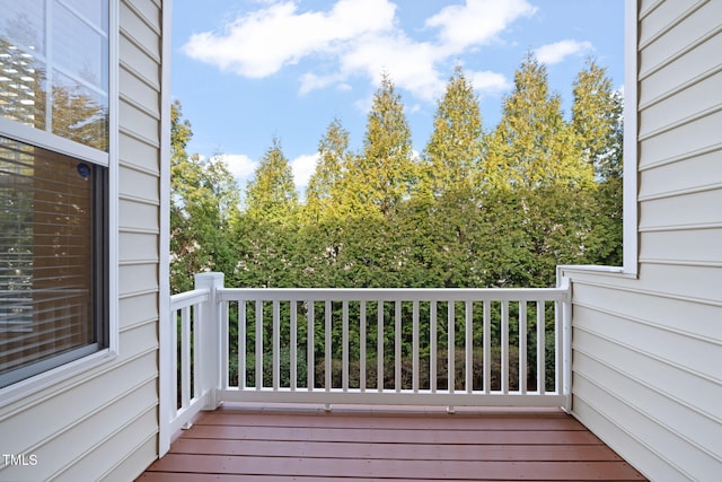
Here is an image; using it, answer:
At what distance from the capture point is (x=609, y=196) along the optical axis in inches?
172

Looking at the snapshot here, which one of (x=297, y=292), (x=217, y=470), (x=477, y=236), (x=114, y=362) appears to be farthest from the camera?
(x=477, y=236)

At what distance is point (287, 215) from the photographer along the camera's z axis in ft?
15.3

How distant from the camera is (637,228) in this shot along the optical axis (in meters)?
2.18

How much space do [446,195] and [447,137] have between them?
653 millimetres

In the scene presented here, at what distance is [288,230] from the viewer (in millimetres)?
4629

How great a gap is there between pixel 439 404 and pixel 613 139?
3.46 meters

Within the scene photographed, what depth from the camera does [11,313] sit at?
1.30 metres

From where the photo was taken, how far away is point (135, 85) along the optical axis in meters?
2.04

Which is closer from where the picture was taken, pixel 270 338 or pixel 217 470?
pixel 217 470

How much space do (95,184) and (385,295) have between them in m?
1.89

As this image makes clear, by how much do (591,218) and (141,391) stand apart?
4.28 meters

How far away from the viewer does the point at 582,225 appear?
173 inches

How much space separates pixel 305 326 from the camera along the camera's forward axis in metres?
4.66

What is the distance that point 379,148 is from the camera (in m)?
4.62

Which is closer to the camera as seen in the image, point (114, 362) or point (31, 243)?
point (31, 243)

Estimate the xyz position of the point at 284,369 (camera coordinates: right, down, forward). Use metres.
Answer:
(-0.81, 1.37, 4.46)

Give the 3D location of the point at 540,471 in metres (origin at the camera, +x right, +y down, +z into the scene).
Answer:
(0.93, 1.18, 2.16)

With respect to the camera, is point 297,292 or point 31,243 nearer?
point 31,243

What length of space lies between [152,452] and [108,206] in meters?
1.33

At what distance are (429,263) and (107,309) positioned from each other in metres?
3.29

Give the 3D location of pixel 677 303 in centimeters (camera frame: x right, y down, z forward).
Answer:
(142, 28, 189)

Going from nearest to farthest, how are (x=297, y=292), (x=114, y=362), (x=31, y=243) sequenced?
(x=31, y=243), (x=114, y=362), (x=297, y=292)
